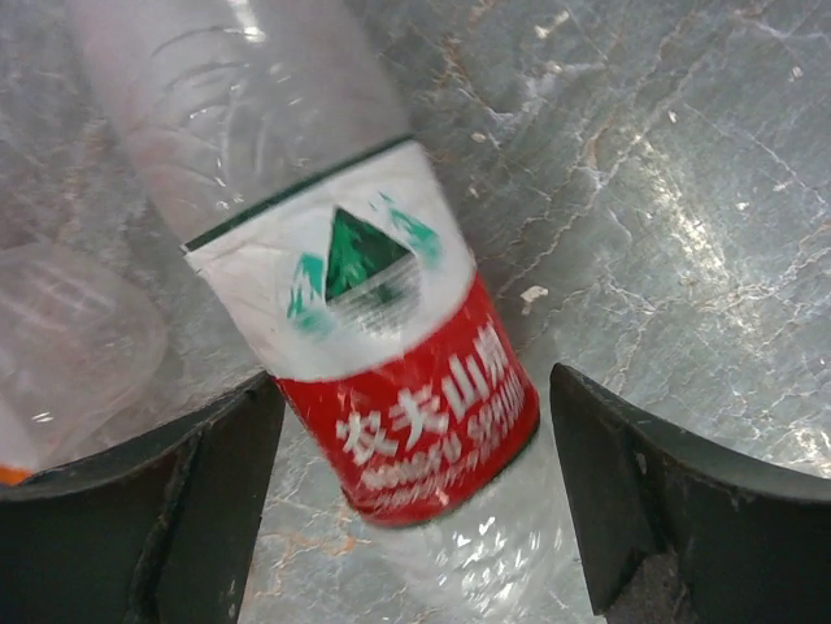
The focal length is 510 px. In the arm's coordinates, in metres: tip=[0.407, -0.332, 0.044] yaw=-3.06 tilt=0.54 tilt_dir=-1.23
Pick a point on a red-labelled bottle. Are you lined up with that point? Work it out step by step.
Red-labelled bottle: at (391, 391)
Spot straight below the gripper: (416, 380)
Gap right in the picture ≈ 0.000 m
Gap up in the picture ≈ 0.015 m (as if seen from straight overhead; perspective puts the point's pixel below the landing spot)
Picture right, in the arm's axes = (cos(yaw), sin(yaw)) = (cos(-3.06), sin(-3.06)) = (-0.997, -0.082)
Picture up, in the arm's axes = (-sin(yaw), cos(yaw)) = (0.082, -0.997)
Move = gap right · picture right + gap up · picture up = 0.000 · (-0.997, -0.082) + 0.015 · (0.082, -0.997) = (0.001, -0.015) m
New position = tip + move = (0.407, -0.332) + (0.001, -0.015) = (0.408, -0.347) m
Length of the move = √(0.001² + (-0.015)²) = 0.015 m
Lined up (within 0.02 m)? 0.015 < 0.02, so yes
